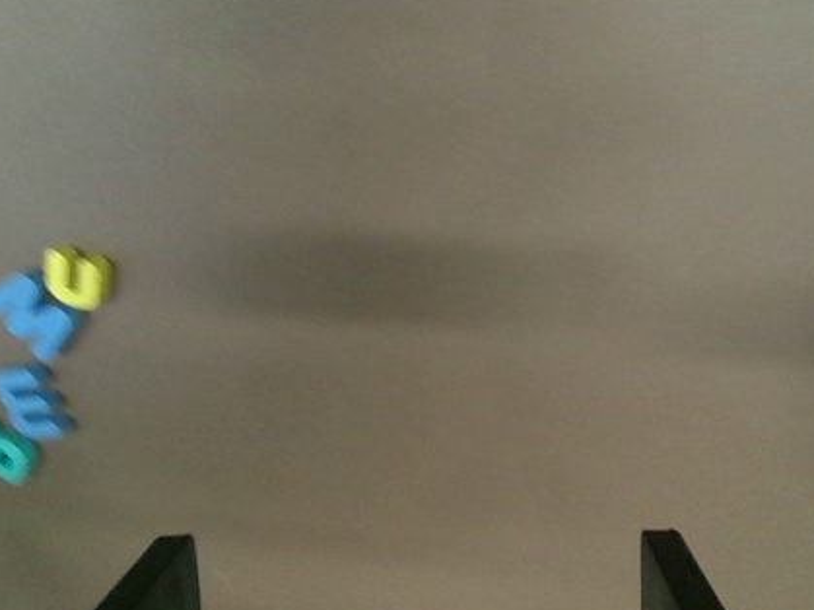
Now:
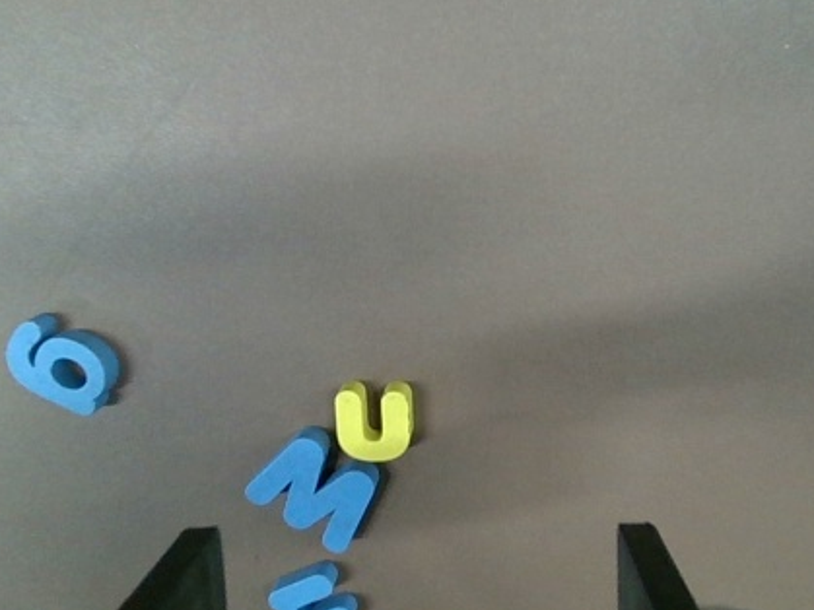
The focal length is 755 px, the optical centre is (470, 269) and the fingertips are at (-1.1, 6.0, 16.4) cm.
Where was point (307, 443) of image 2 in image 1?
[23, 278]
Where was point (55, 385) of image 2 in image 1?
out of view
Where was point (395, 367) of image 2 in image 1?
[107, 239]
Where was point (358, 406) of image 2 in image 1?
[61, 264]
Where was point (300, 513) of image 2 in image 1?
[17, 325]
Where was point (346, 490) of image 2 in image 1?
[51, 319]
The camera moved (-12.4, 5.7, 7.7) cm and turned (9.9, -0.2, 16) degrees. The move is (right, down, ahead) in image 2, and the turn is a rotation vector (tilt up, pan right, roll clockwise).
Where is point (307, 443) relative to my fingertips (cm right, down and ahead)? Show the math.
Match in image 1: (23, 278)
Lens distortion: small
With the camera's turn undone = (23, 278) rotated by (-9.9, 0.2, -16) degrees = (51, 536)
Parallax in x = 51 - 307 = -256 px
Pixels from centre = 51 - 470 = -419 px
Depth = (focal length * move right - pixels from centre * move ahead) / parallax = (755 * (-12.4) - (-419) * 7.7) / (-256) = (-9362 - (-3226.3)) / (-256) = -6135.7 / (-256) = 24.0 cm
Right of the camera = (x - centre x) * depth / focal length = (307 - 470) * 24.0 / 755 = -5.2 cm
Down from the camera = (y - centre y) * depth / focal length = (443 - 269) * 24.0 / 755 = 5.5 cm
From the fingertips = (right, down, depth) - fingertips = (-5.2, 5.5, 24.0) - (-1.1, 6.0, 16.4) = (-4.1, -0.5, 7.6) cm
Between the fingers? no
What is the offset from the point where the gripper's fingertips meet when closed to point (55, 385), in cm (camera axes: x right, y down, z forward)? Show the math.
Match in image 1: out of view, so can't triangulate
Depth by eye: about 23.8 cm
Right of the camera = (x - centre x) * depth / focal length = (55 - 470) * 23.8 / 755 = -13.1 cm
Down from the camera = (y - centre y) * depth / focal length = (385 - 269) * 23.8 / 755 = 3.7 cm
From the fingertips = (right, down, depth) - fingertips = (-13.1, 3.7, 23.8) - (-1.1, 6.0, 16.4) = (-12.0, -2.3, 7.4) cm
Between the fingers? no
